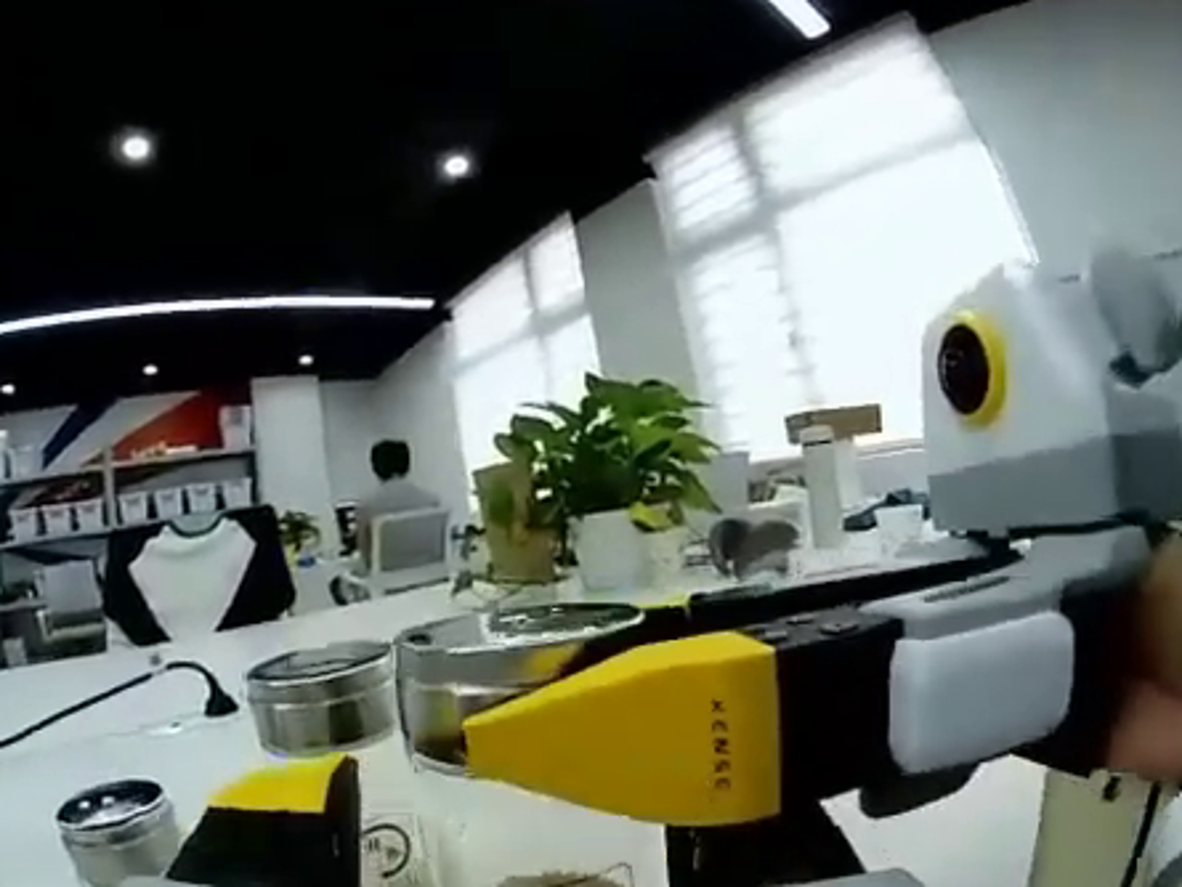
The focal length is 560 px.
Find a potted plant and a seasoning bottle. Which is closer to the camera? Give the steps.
Potted plant: pixel (614, 458), depth ≈ 85.4 cm
Seasoning bottle: pixel (320, 702), depth ≈ 15.7 cm
Comparison: 15.7 < 85.4
Closer to the camera: seasoning bottle
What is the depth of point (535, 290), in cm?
348.7
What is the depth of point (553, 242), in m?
3.28
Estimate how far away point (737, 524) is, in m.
0.83
